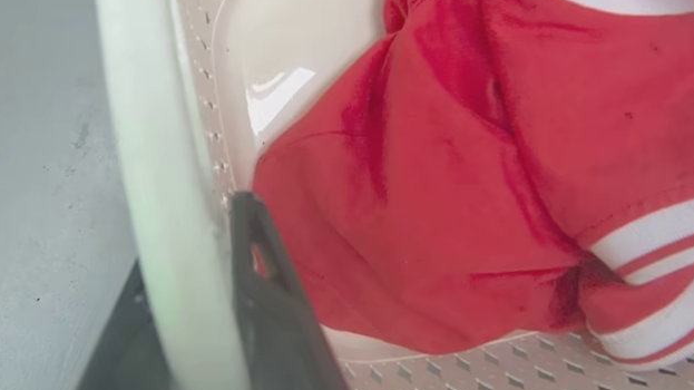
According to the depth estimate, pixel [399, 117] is 9.8 inches from the camera.
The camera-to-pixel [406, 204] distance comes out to 9.7 inches.
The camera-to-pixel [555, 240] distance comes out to 9.7 inches.
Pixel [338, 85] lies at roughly 10.9 inches from the camera.
